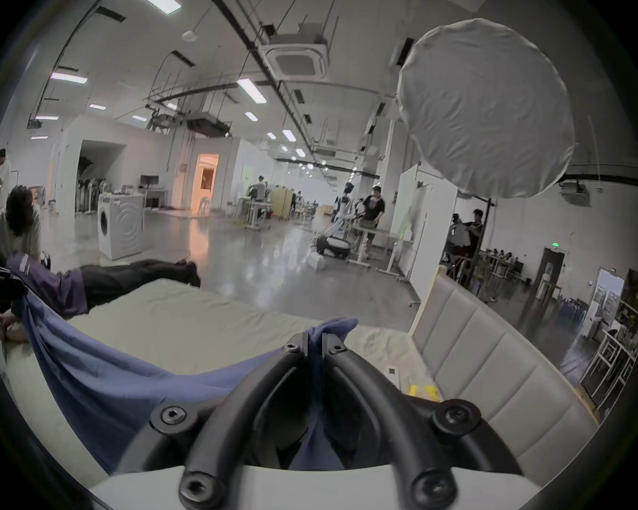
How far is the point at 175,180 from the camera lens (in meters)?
5.62

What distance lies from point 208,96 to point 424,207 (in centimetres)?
759.2

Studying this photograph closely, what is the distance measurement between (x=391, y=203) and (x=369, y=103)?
345.7 cm

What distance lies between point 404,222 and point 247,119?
6.71m

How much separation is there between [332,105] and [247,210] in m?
4.78

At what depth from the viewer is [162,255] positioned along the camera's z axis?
2318 millimetres

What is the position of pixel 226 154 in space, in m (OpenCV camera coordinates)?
(-3.370, -3.658, 6.088)

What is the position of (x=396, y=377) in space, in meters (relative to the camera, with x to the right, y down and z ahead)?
(0.292, 0.462, 0.610)

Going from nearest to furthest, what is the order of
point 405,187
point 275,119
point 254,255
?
point 254,255 < point 405,187 < point 275,119

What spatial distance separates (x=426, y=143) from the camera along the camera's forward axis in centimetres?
77.1

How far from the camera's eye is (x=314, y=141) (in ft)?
22.86

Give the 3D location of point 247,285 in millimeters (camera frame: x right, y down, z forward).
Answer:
(-833, 360, 2198)

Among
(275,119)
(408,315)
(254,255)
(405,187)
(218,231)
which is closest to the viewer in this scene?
(408,315)

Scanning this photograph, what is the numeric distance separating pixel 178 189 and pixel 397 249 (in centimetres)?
763.6

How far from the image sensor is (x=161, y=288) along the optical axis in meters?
0.86

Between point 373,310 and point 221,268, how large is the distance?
2028 millimetres

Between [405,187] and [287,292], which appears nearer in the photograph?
[287,292]

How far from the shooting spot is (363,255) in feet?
13.21

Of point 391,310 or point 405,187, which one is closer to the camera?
point 391,310

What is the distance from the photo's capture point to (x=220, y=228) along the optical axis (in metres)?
4.64

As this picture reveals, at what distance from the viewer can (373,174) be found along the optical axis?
6422mm

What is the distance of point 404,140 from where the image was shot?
15.987 feet

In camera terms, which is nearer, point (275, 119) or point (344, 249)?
point (344, 249)
